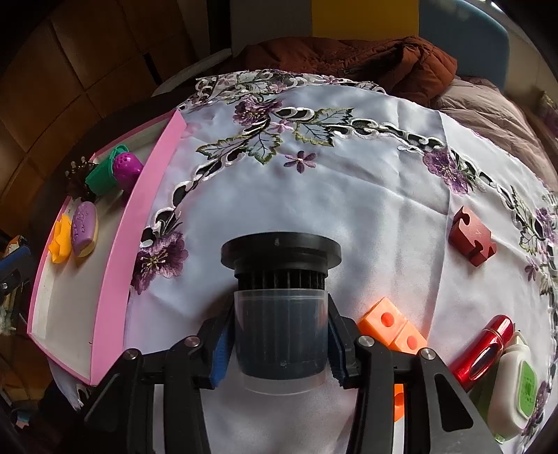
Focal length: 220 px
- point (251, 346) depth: 8 cm
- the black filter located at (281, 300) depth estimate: 8 cm
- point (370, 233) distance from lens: 14 cm
